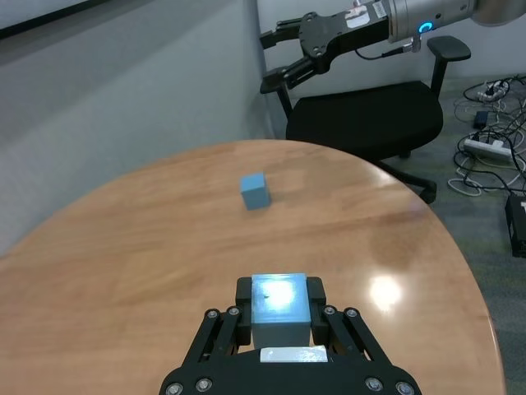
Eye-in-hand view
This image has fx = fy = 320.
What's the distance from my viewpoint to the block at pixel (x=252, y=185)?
I'd estimate 38.2 centimeters.
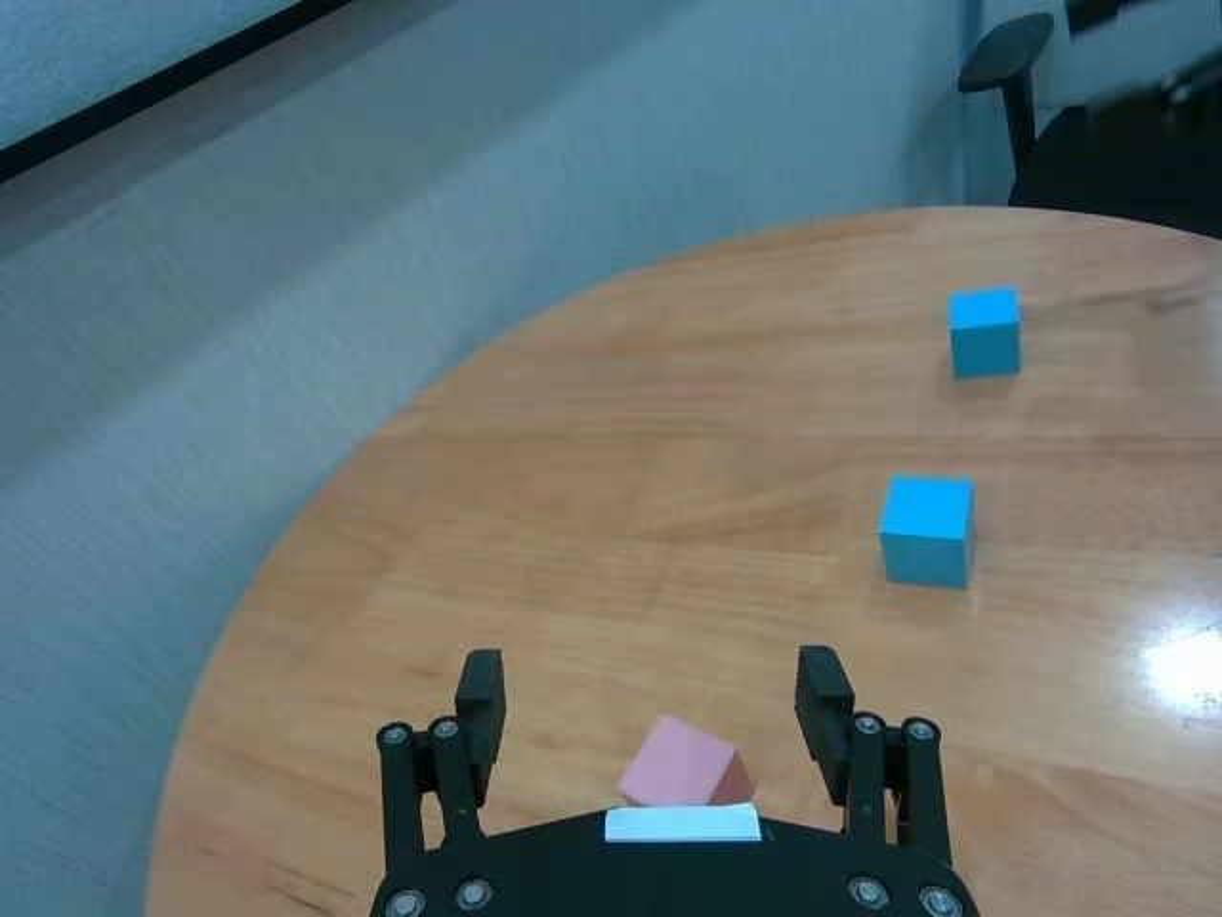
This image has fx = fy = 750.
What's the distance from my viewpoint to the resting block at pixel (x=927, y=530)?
I'd estimate 27.7 centimeters.
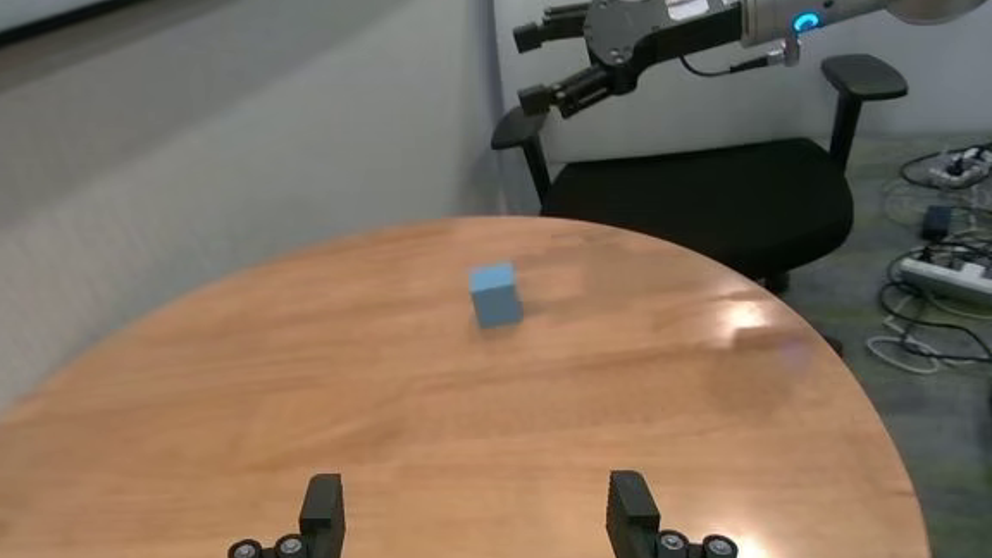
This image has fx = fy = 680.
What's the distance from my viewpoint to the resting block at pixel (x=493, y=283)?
I'd estimate 44.8 centimeters.
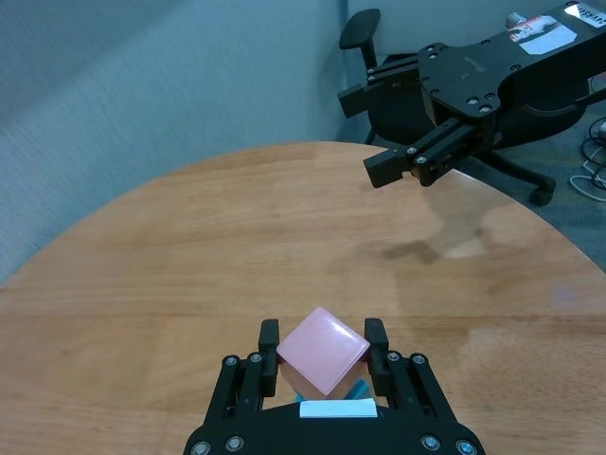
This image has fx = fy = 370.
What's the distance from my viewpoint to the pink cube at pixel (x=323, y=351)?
I'd estimate 15.7 centimeters.
